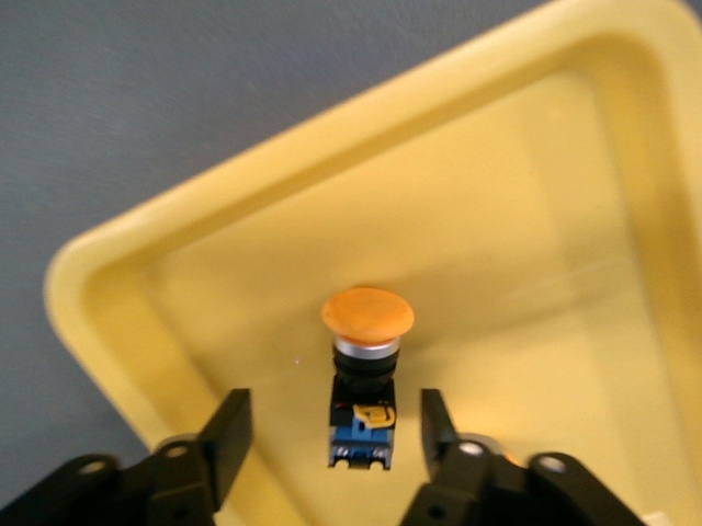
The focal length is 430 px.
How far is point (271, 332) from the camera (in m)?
0.21
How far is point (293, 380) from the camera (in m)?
0.22
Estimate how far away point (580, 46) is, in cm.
14.8
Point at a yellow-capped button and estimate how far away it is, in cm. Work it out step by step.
Pixel: (369, 317)
Edges: (323, 316), (412, 316)
Size in the image = 412 - 323 = 89 px
True size: about 3.7 cm
Distance = focal length * true size / size in the image = 430 * 3.7 / 89 = 17.9 cm
